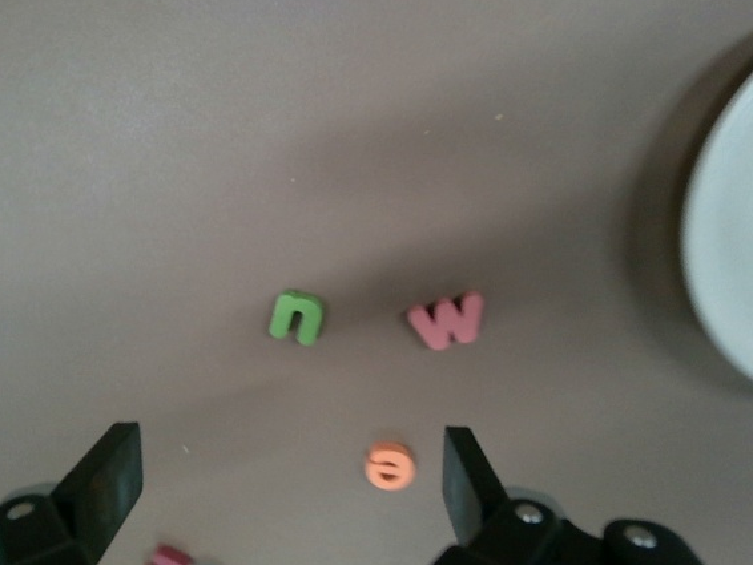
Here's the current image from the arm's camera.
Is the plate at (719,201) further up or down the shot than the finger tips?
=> up
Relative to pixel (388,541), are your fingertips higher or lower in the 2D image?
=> higher
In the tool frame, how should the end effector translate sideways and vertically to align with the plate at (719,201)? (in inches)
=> 7.4 in to the right, then 2.9 in up
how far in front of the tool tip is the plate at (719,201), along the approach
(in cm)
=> 7.5 cm
